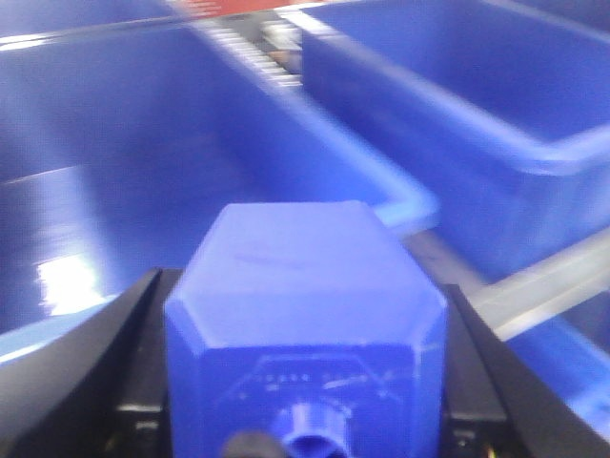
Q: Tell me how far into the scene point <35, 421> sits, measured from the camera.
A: The camera is 59 millimeters from point <35, 421>.
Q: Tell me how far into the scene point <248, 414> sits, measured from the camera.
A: The camera is 71 millimeters from point <248, 414>.
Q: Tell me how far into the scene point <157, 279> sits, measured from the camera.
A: The camera is 110 millimeters from point <157, 279>.
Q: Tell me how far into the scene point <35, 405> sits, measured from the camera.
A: The camera is 63 millimeters from point <35, 405>.
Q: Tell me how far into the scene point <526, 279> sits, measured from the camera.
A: The camera is 469 millimeters from point <526, 279>.
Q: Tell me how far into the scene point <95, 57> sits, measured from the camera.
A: The camera is 573 millimeters from point <95, 57>.
